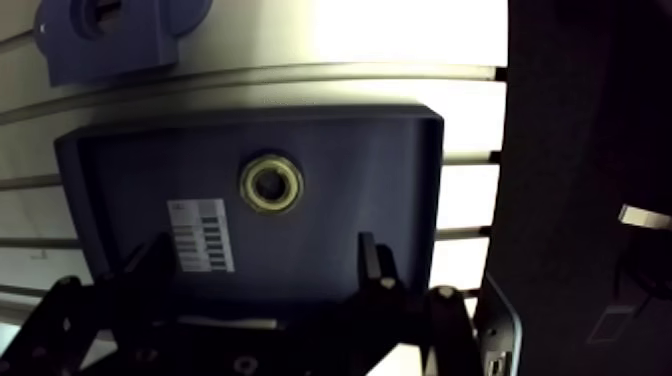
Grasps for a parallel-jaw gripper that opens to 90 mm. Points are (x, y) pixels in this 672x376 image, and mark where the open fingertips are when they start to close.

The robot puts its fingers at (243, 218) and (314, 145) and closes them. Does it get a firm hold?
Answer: Yes

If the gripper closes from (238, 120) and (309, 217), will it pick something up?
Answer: No

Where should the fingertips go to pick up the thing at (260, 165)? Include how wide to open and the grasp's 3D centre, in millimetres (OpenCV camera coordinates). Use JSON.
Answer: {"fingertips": [[225, 163], [320, 198]], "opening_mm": 56, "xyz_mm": [-32, -10, 207]}

